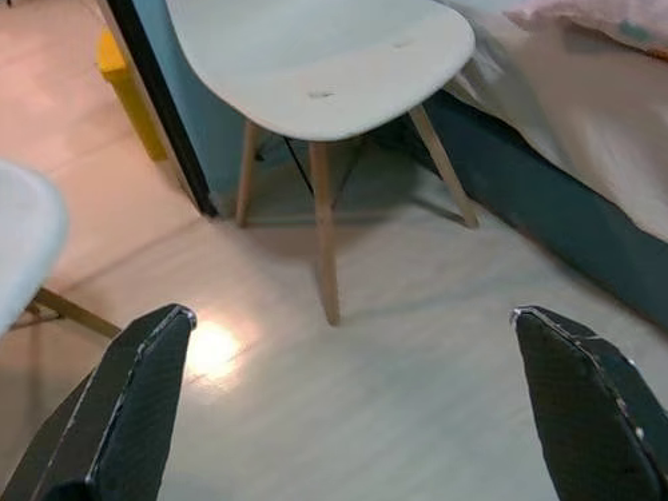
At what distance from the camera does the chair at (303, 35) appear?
89.2 cm.
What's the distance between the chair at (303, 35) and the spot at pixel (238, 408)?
62.4 cm.
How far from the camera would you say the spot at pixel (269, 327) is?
98.2 cm.
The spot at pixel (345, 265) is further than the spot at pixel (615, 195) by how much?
30.4 cm.
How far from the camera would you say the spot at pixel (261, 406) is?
88.7 cm.
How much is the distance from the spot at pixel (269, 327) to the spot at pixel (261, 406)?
15.0 cm.
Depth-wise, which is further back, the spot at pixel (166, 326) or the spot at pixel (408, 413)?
The spot at pixel (408, 413).
